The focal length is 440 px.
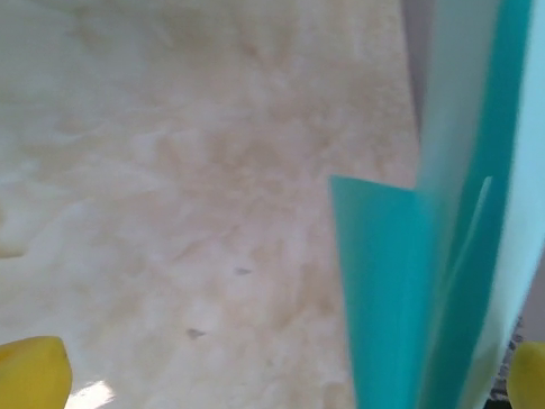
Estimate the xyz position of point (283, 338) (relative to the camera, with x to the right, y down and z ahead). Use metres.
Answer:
(0.008, 0.098, 0.322)

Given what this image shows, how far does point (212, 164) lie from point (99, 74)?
0.278 ft

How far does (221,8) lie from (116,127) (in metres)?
0.122

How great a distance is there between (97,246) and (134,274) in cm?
2.5

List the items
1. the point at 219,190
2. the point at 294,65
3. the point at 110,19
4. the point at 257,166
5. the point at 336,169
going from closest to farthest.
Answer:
the point at 110,19
the point at 219,190
the point at 257,166
the point at 294,65
the point at 336,169

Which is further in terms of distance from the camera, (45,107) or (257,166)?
(257,166)

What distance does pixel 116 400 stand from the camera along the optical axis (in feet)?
0.675

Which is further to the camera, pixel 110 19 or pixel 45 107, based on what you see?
pixel 110 19

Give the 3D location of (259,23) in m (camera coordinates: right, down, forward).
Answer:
(-0.010, -0.132, 0.319)

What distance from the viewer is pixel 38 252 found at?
18.0 centimetres

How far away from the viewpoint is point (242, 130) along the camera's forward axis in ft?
0.969

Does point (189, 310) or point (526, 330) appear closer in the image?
point (189, 310)

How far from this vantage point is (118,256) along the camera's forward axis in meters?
0.212

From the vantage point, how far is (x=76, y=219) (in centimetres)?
19.5

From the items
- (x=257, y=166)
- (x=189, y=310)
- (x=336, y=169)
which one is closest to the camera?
(x=189, y=310)

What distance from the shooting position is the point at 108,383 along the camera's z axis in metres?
0.203

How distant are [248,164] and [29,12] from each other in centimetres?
15.4

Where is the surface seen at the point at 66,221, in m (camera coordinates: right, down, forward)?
(-0.088, 0.007, 0.191)

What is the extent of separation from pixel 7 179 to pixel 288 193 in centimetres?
20.2

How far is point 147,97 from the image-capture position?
231 millimetres

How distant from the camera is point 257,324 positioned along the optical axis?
0.975 ft

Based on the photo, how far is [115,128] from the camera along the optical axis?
0.214 meters

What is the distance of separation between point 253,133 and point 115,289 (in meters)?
0.145
